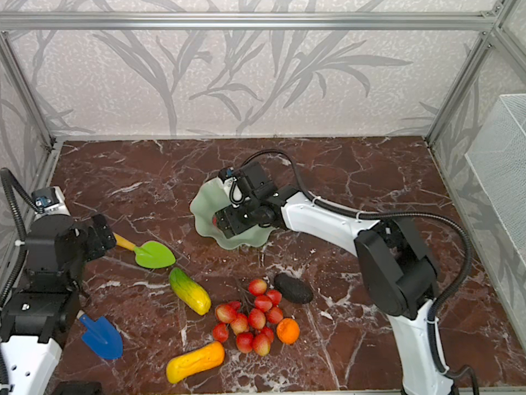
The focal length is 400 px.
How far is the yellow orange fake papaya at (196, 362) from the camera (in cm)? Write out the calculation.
True span ≈ 12.3 cm
Edges: (166, 373), (225, 350)
Apparent span = √((225 − 166)² + (373 − 350)²) = 63 px
Depth = focal length × true span / apparent span = 400 × 12.3 / 63 = 78.1 cm
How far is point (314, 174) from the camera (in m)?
1.154
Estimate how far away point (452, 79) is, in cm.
112.9
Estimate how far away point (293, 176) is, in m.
1.150
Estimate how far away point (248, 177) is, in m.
0.794
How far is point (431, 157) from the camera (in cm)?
123.1
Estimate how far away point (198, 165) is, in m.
1.173
